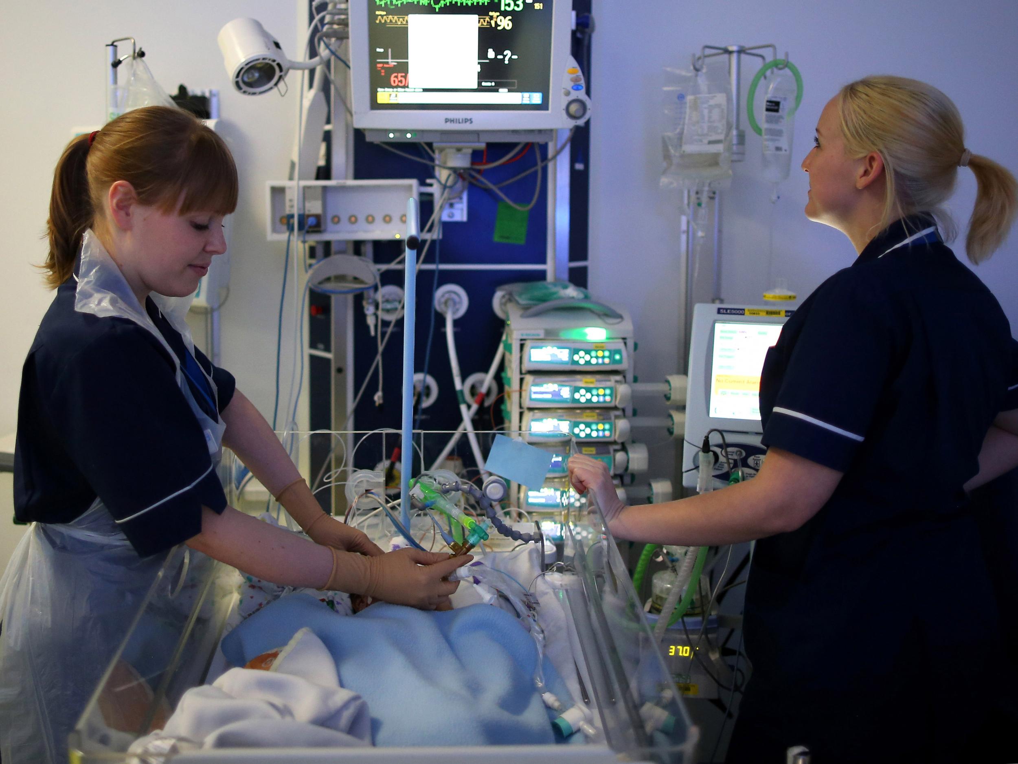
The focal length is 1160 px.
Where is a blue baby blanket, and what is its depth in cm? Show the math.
Location: (420, 670)
Edges: (243, 621), (564, 698)
Apparent size = sqrt((564 - 243)^2 + (698 - 621)^2) = 330 px
Actual size ≈ 37.5 cm
Distance = focal length * actual size / apparent size = 1160 * 37.5 / 330 = 131.8 cm
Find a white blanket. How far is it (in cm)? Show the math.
Location: (269, 708)
Edges: (132, 745), (356, 694)
Apparent size = sqrt((356 - 132)^2 + (745 - 694)^2) = 230 px
Actual size ≈ 23.4 cm
Distance = focal length * actual size / apparent size = 1160 * 23.4 / 230 = 118.0 cm
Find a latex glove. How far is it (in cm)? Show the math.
Location: (398, 577)
Edges: (331, 575), (458, 582)
Apparent size = sqrt((458 - 331)^2 + (582 - 575)^2) = 127 px
Actual size ≈ 16.0 cm
Distance = focal length * actual size / apparent size = 1160 * 16.0 / 127 = 146.1 cm
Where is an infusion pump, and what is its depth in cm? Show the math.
Location: (571, 388)
Edges: (561, 307), (561, 506)
Apparent size = 506 - 307 = 199 px
Actual size ≈ 42.5 cm
Distance = focal length * actual size / apparent size = 1160 * 42.5 / 199 = 247.7 cm
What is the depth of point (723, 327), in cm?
232.6
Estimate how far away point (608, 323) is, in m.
2.480
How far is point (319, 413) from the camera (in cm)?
290.9
